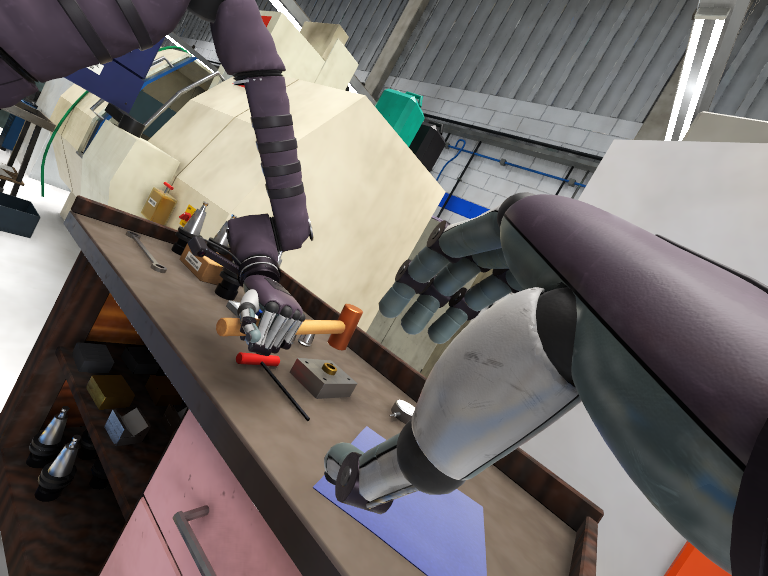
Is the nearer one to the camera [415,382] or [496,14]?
[415,382]

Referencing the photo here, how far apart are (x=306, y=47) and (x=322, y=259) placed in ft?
6.11

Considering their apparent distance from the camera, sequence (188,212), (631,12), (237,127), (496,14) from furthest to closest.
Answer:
(496,14) → (631,12) → (237,127) → (188,212)

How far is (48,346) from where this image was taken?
860 millimetres

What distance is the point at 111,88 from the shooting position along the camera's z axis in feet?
6.06

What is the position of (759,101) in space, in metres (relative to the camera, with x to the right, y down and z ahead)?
(3.486, -1.731, 3.408)

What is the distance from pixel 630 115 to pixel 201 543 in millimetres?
5009

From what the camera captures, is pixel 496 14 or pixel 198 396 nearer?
pixel 198 396

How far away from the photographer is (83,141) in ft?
8.45

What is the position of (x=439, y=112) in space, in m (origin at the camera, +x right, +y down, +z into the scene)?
(0.781, -2.470, 5.168)

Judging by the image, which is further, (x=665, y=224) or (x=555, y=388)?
(x=665, y=224)

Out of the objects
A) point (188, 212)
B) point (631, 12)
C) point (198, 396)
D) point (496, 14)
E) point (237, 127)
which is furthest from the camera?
point (496, 14)

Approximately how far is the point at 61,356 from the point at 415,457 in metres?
1.07

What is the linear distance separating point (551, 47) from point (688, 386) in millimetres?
5798

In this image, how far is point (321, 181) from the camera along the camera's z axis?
1759 mm

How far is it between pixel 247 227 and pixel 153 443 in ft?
1.68

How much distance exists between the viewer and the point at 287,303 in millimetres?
507

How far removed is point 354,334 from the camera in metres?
1.01

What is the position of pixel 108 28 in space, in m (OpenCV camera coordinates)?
(-0.309, -0.291, 0.412)

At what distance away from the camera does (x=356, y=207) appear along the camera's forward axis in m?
2.01

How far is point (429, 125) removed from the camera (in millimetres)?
2500

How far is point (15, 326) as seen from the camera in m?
1.68

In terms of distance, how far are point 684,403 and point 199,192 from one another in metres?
1.87
